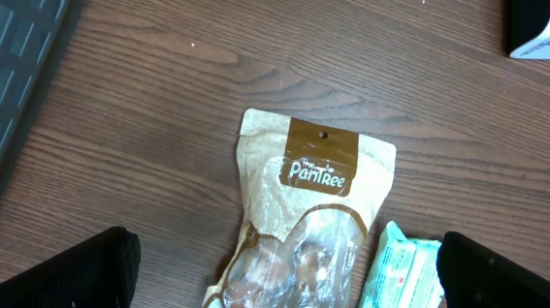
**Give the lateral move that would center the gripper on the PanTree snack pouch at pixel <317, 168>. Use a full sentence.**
The lateral offset of the PanTree snack pouch at pixel <317, 168> from the gripper fingertips is 3.0 cm to the right.

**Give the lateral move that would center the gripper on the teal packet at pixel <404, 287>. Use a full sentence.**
The lateral offset of the teal packet at pixel <404, 287> from the gripper fingertips is 11.0 cm to the right.

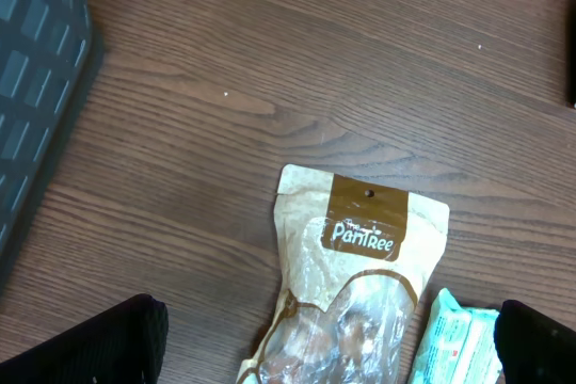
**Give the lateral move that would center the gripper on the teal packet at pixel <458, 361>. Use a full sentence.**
The lateral offset of the teal packet at pixel <458, 361> from the gripper fingertips is 11.0 cm to the right.

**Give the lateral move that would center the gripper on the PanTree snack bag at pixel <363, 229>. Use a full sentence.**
The lateral offset of the PanTree snack bag at pixel <363, 229> from the gripper fingertips is 3.0 cm to the right.

